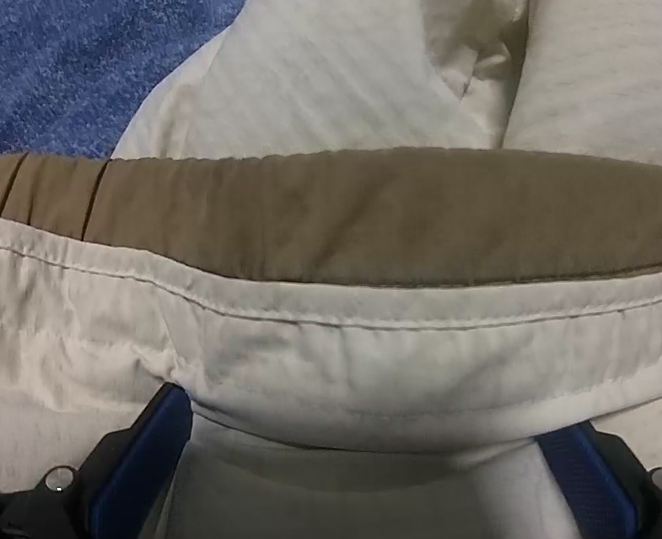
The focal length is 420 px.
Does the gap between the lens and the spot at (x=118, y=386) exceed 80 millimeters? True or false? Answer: True.
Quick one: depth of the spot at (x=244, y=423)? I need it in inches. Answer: About 3.8 inches.
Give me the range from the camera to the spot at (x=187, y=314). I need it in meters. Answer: About 0.090 meters.
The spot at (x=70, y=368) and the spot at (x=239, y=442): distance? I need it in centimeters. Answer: About 5.3 centimeters.
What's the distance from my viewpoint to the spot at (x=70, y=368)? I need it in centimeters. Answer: About 9.8 centimeters.
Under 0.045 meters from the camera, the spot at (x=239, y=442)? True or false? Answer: False.
